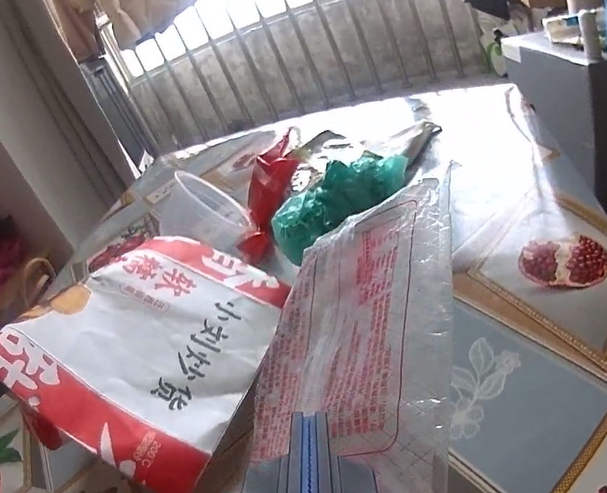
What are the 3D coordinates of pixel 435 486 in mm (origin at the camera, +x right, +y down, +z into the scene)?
(38, 67, 106)

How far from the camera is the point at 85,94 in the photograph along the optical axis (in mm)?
1188

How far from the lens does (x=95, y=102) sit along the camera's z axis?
119.9cm

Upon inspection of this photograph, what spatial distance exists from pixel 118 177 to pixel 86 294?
1282 mm

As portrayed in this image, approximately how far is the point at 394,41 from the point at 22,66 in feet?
5.57

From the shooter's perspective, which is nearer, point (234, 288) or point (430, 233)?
point (430, 233)

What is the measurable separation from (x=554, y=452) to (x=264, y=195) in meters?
0.29

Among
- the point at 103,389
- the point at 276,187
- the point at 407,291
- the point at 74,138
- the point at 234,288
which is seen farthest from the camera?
the point at 74,138

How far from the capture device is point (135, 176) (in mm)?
1359

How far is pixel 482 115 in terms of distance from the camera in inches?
16.68

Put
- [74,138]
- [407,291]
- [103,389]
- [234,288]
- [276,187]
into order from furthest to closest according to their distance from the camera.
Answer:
[74,138], [276,187], [234,288], [103,389], [407,291]

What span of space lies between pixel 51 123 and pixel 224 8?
123.3cm

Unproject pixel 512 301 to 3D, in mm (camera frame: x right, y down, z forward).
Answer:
(116, 27, 221)

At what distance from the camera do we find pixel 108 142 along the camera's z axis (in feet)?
4.24

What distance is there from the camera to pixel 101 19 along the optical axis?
162.6 centimetres

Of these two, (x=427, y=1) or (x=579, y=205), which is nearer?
(x=579, y=205)

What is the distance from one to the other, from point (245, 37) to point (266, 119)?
0.49m

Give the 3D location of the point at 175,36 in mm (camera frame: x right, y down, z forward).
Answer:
(-696, -1184, 2141)

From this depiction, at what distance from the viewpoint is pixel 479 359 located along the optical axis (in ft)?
0.66

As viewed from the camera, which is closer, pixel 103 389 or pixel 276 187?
pixel 103 389

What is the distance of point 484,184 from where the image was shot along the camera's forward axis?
322 millimetres

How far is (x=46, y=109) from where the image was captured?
47.69 inches

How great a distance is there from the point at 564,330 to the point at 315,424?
0.511 feet
